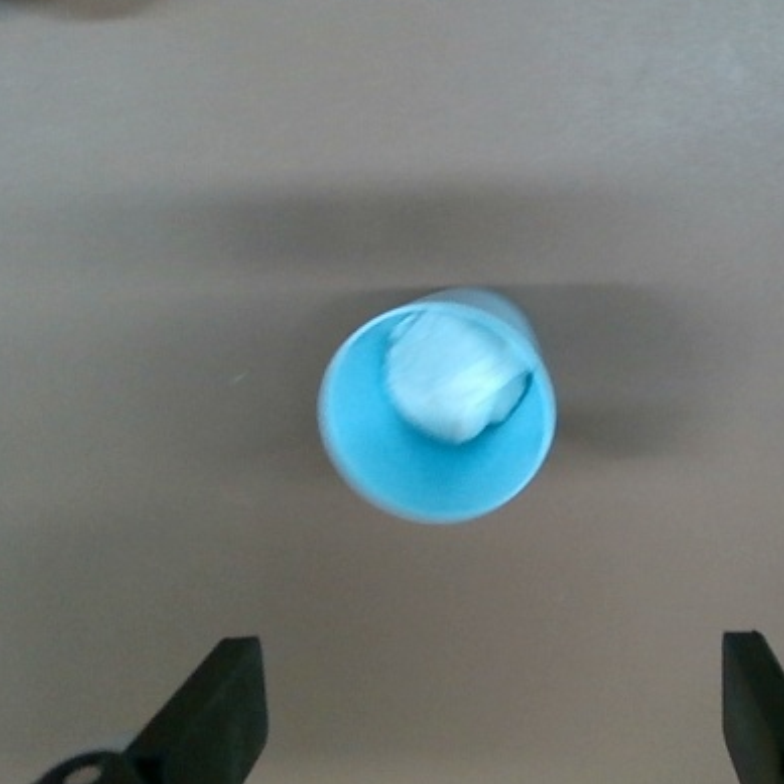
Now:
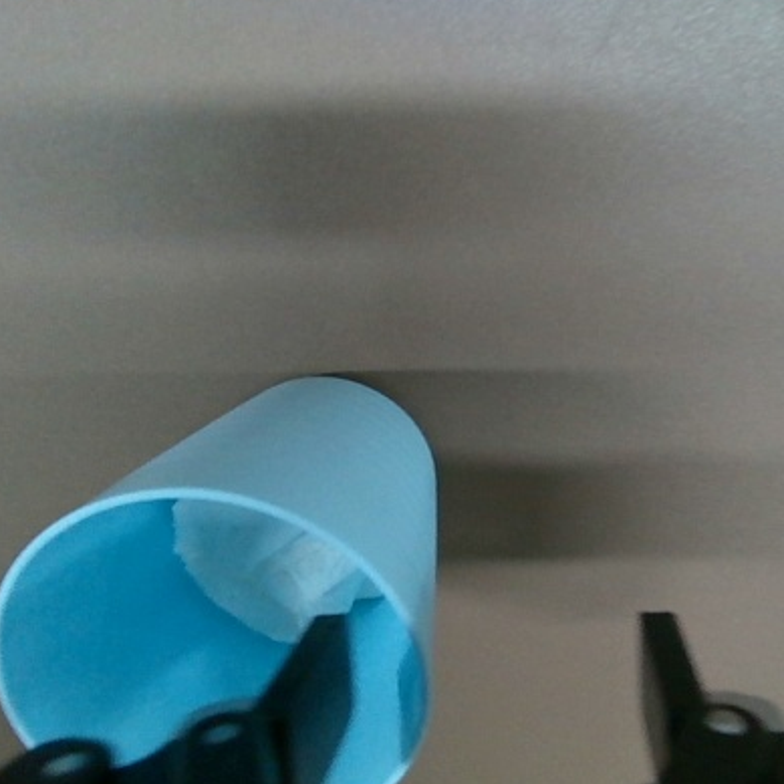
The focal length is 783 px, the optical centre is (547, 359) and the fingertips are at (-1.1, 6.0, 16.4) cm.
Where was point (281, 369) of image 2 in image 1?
[441, 284]
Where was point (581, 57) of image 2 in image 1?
[624, 91]
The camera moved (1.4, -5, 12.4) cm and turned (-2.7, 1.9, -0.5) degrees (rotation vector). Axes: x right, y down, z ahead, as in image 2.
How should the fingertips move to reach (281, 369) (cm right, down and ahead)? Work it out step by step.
In image 1: (441, 284)
Lens distortion: small
Without the rotation = (441, 284) rotated by (2.7, -1.9, 0.5) degrees = (415, 245)
Parallax in x = 415 - 281 = 134 px
Pixels from centre = 415 - 547 = -132 px
Depth = (focal length * move right - pixels from centre * move ahead) / parallax = (783 * 1.4 - (-132) * 12.4) / 134 = (1096.2 - (-1636.8)) / 134 = 2733 / 134 = 20.4 cm
Right of the camera = (x - centre x) * depth / focal length = (281 - 547) * 20.4 / 783 = -6.9 cm
Down from the camera = (y - centre y) * depth / focal length = (369 - 359) * 20.4 / 783 = 0.3 cm
Offset = (right, down, depth) - fingertips = (-6.9, 0.3, 20.4) - (-1.1, 6.0, 16.4) = (-5.8, -5.7, 4.0) cm
Between the fingers? no
